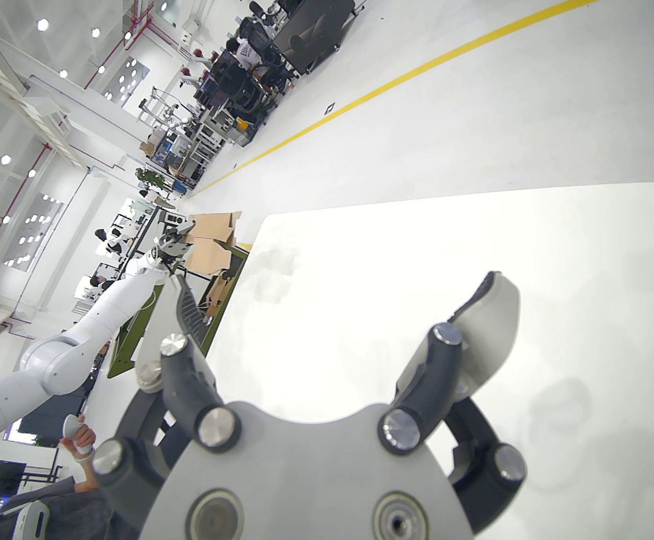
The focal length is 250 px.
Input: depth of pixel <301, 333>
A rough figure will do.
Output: Approximately 20 in.
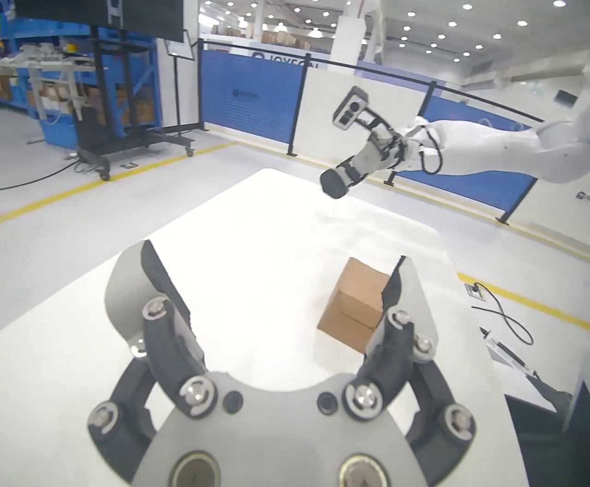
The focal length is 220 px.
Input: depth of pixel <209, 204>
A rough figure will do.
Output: Approximately 20 in.
